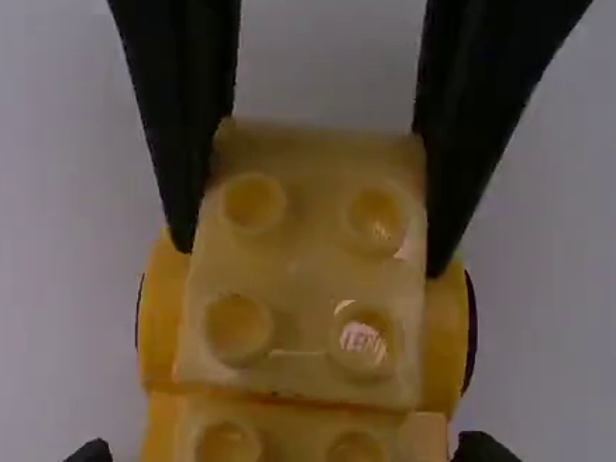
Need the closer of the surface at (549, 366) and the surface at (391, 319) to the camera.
the surface at (391, 319)
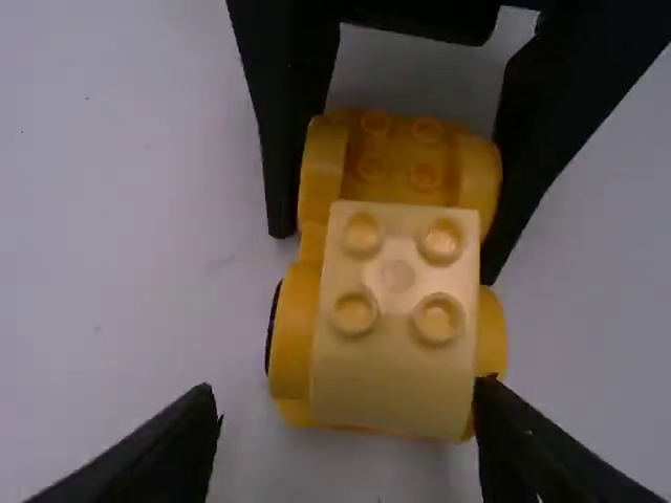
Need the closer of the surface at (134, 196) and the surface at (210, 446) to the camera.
the surface at (210, 446)
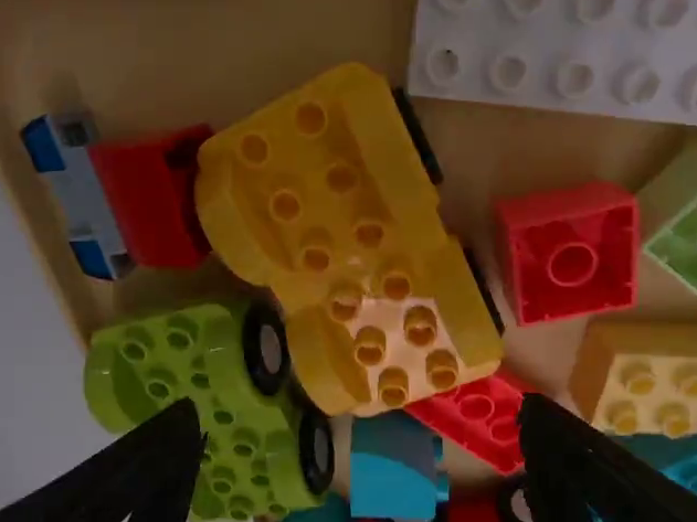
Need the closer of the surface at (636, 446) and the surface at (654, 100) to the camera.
the surface at (654, 100)
